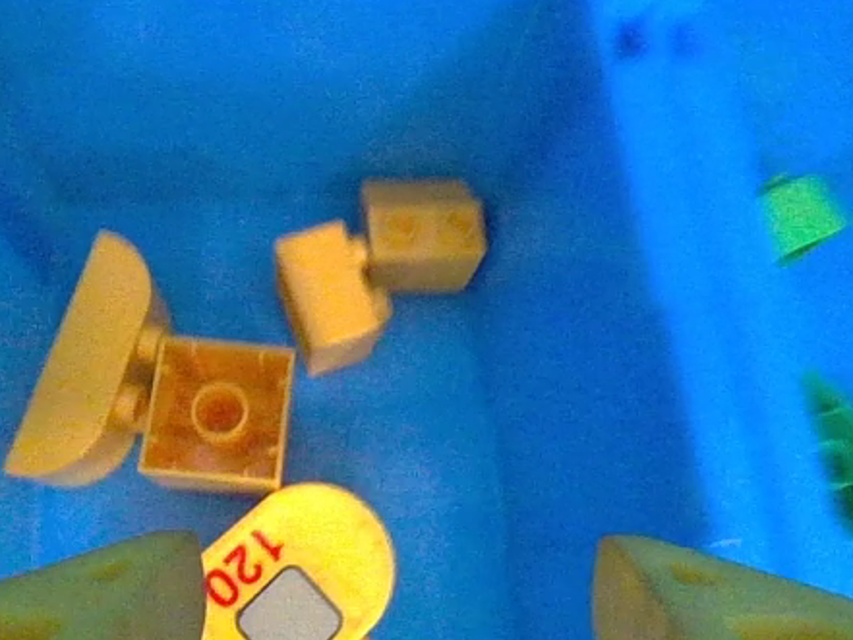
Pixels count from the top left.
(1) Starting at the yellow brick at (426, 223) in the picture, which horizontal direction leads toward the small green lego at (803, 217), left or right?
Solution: right
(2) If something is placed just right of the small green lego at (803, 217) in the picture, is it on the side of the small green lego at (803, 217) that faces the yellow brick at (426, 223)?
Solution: no
